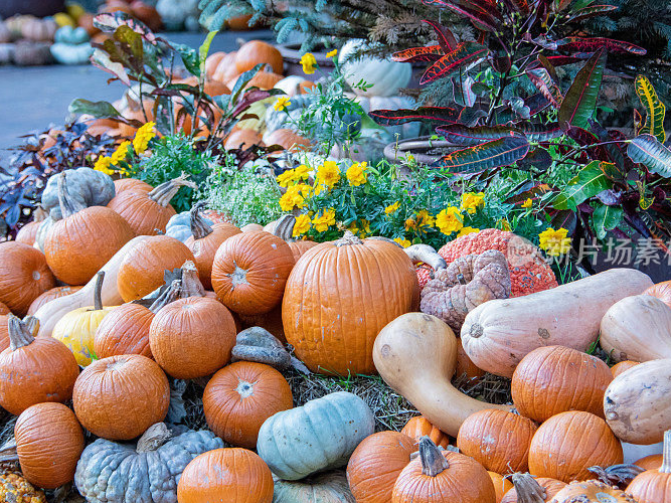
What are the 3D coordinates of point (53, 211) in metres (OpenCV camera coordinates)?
(-1.30, -0.18, 3.07)

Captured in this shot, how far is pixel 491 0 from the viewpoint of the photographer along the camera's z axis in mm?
3068

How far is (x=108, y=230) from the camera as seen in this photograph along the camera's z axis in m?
2.85

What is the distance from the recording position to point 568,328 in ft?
6.93

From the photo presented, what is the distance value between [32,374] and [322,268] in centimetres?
98

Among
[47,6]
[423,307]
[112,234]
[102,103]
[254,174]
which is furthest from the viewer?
[47,6]

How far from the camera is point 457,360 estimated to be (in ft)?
7.30

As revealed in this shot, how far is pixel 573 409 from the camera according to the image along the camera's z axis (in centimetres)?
180

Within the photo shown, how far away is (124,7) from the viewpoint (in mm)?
14141

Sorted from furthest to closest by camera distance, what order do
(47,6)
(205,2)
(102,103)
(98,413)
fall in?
(47,6) → (205,2) → (102,103) → (98,413)

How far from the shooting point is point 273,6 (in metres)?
5.31

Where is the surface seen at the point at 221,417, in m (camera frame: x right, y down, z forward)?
(-0.35, 0.51, 2.05)

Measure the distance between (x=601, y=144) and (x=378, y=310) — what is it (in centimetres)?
119

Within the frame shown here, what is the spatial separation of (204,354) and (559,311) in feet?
3.69

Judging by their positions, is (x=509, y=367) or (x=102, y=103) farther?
(x=102, y=103)

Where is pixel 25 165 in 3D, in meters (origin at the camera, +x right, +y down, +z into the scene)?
(-1.94, -0.54, 4.16)

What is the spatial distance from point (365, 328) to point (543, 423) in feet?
2.25

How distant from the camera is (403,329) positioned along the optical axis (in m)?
2.11

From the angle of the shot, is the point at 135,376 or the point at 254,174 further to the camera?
the point at 254,174

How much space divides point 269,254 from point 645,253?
1.91 metres

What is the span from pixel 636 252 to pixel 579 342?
1836mm

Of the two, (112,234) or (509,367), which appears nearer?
(509,367)

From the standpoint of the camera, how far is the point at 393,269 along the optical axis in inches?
90.2
